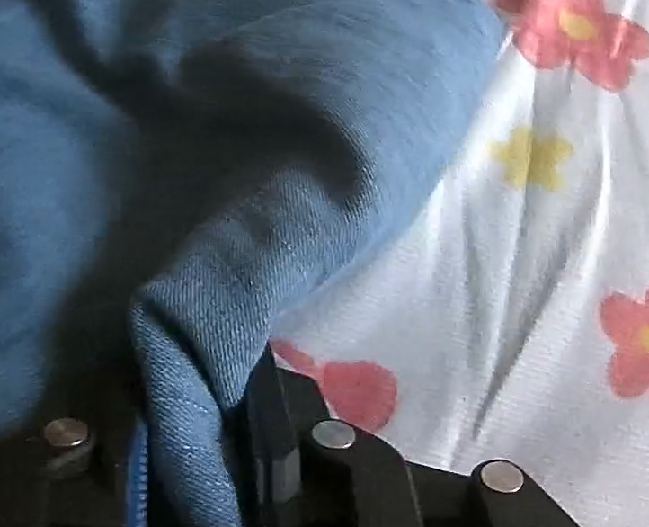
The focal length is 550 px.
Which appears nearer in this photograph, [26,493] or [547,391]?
[26,493]

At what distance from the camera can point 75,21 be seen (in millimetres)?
149

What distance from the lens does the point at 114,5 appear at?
15.5 cm

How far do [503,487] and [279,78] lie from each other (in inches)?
3.86

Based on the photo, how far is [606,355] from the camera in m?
0.135

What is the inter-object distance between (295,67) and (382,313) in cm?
6.3

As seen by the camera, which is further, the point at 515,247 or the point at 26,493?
the point at 515,247

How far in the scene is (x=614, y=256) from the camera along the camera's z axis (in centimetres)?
14.6

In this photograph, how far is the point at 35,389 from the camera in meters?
0.105

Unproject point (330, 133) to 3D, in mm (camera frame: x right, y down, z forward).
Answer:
(2, -28, 118)

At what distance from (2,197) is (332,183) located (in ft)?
0.268

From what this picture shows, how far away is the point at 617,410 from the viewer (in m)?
0.127

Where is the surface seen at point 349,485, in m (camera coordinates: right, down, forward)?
(0.005, 0.032, 0.076)

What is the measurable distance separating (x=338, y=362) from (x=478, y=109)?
8.8 cm

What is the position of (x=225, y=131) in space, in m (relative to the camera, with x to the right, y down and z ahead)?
(-0.024, -0.032, 0.131)

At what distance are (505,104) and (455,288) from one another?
66 mm

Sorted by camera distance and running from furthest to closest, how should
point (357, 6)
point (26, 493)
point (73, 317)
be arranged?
point (357, 6)
point (73, 317)
point (26, 493)

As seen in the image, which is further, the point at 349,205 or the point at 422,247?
the point at 422,247

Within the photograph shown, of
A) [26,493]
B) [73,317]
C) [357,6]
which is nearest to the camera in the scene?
[26,493]

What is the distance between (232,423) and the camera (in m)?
0.093

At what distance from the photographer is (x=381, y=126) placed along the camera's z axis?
122mm

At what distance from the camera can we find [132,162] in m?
0.134

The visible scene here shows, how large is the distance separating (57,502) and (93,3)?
0.152m
